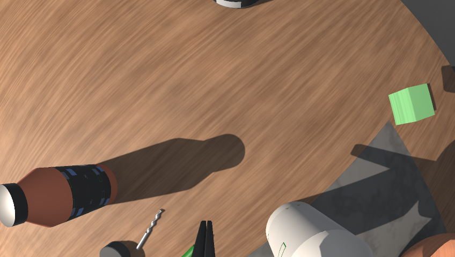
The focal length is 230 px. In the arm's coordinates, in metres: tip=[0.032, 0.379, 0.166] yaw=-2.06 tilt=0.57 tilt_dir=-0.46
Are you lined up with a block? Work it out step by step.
Block: at (411, 104)
Spot straight below the gripper: (219, 187)
Error right in the image ≈ 0.214 m
Error up in the image ≈ 0.085 m
Image right, in the arm's axes = (cos(yaw), sin(yaw)) = (cos(-2.06), sin(-2.06)) = (-0.470, -0.883)
Image up, in the arm's axes = (-sin(yaw), cos(yaw)) = (0.883, -0.470)
Move = error right * image right + error up * image up = 0.214 * (-0.470, -0.883) + 0.085 * (0.883, -0.470) = (-0.026, -0.229) m
Goal = tip + move = (0.032, 0.379) + (-0.026, -0.229) = (0.006, 0.150) m
Distance to move = sqrt((-0.026)^2 + (-0.229)^2) = 0.230 m
Lined up (within 0.02 m)? 0.230 >= 0.02, so no
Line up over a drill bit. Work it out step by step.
Drill bit: at (148, 231)
Spot straight below the gripper: (219, 187)
Error right in the image ≈ -0.078 m
Error up in the image ≈ -0.052 m
Image right, in the arm's axes = (cos(yaw), sin(yaw)) = (cos(-2.06), sin(-2.06)) = (-0.470, -0.883)
Image up, in the arm's axes = (-sin(yaw), cos(yaw)) = (0.883, -0.470)
Move = error right * image right + error up * image up = -0.078 * (-0.470, -0.883) + (-0.052) * (0.883, -0.470) = (-0.009, 0.093) m
Goal = tip + move = (0.032, 0.379) + (-0.009, 0.093) = (0.023, 0.472) m
Distance to move = sqrt((-0.009)^2 + 0.093^2) = 0.093 m
Lined up to begin with (within 0.02 m)? 0.093 >= 0.02, so no
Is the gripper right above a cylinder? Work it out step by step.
Cylinder: at (115, 250)
Spot straight below the gripper: (219, 187)
Error right in the image ≈ -0.114 m
Error up in the image ≈ -0.075 m
Image right, in the arm's axes = (cos(yaw), sin(yaw)) = (cos(-2.06), sin(-2.06)) = (-0.470, -0.883)
Image up, in the arm's axes = (-sin(yaw), cos(yaw)) = (0.883, -0.470)
Move = error right * image right + error up * image up = -0.114 * (-0.470, -0.883) + (-0.075) * (0.883, -0.470) = (-0.013, 0.136) m
Goal = tip + move = (0.032, 0.379) + (-0.013, 0.136) = (0.019, 0.515) m
Distance to move = sqrt((-0.013)^2 + 0.136^2) = 0.137 m
Lined up (within 0.02 m)? 0.137 >= 0.02, so no
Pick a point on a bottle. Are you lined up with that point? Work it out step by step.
Bottle: at (57, 195)
Spot straight below the gripper: (219, 187)
Error right in the image ≈ -0.117 m
Error up in the image ≈ 0.001 m
Image right, in the arm's axes = (cos(yaw), sin(yaw)) = (cos(-2.06), sin(-2.06)) = (-0.470, -0.883)
Image up, in the arm's axes = (-sin(yaw), cos(yaw)) = (0.883, -0.470)
Move = error right * image right + error up * image up = -0.117 * (-0.470, -0.883) + 0.001 * (0.883, -0.470) = (0.056, 0.103) m
Goal = tip + move = (0.032, 0.379) + (0.056, 0.103) = (0.088, 0.482) m
Distance to move = sqrt(0.056^2 + 0.103^2) = 0.117 m
Lined up (within 0.02 m)? 0.117 >= 0.02, so no
